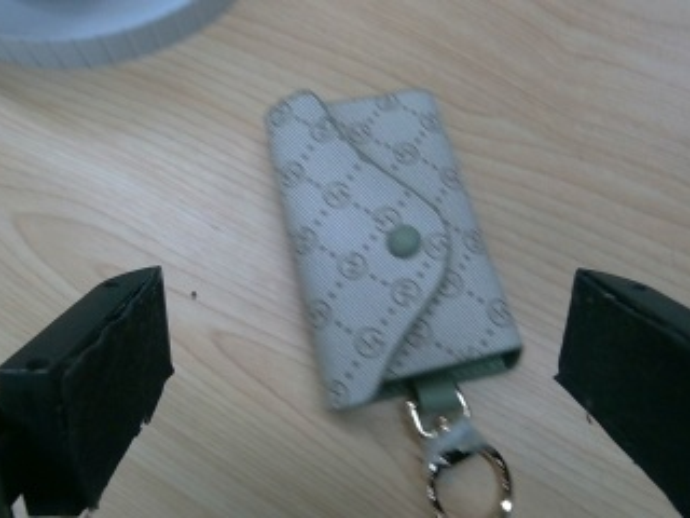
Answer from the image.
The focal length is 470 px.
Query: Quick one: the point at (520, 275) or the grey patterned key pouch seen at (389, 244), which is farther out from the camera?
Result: the point at (520, 275)
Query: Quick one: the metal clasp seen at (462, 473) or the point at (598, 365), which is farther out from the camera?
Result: the metal clasp seen at (462, 473)
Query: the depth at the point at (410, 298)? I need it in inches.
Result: 5.6 in
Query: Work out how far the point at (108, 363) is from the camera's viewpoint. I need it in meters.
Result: 0.069 m
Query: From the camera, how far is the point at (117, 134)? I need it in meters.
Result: 0.181 m
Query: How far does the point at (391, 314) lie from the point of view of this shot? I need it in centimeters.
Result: 14.0 cm
